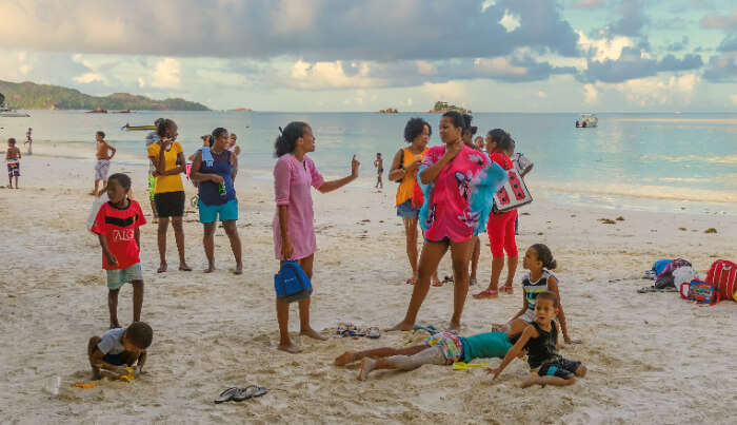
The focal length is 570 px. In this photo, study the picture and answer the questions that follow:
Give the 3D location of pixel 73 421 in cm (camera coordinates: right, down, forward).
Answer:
(-175, 123, 337)

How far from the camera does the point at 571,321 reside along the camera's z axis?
554 centimetres

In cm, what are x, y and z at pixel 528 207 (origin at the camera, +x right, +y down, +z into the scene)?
(479, -16, 1706)

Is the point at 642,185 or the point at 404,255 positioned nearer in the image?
the point at 404,255

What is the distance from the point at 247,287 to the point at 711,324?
492 centimetres

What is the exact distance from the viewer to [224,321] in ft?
18.2

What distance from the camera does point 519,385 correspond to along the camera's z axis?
3.93 metres

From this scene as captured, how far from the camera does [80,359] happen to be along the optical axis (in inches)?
174

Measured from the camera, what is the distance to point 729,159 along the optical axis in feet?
131

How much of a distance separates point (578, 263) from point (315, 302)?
431 cm

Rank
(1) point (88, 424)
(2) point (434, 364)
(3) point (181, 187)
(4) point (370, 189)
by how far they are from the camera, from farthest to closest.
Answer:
1. (4) point (370, 189)
2. (3) point (181, 187)
3. (2) point (434, 364)
4. (1) point (88, 424)

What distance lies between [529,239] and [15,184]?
1511cm

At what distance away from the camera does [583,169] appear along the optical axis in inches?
1340

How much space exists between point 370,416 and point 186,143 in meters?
55.7

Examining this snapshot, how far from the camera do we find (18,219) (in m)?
10.5

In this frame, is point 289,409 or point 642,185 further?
point 642,185

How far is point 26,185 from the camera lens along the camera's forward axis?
18.0 metres

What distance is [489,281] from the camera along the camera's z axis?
24.0 ft

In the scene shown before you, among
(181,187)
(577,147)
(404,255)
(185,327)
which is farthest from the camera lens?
(577,147)

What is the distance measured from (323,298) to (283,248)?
2.04 metres

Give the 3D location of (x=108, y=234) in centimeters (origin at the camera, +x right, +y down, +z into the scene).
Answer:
(-220, 19, 482)

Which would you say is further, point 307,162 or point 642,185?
point 642,185

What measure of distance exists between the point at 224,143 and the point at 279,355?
11.3 ft
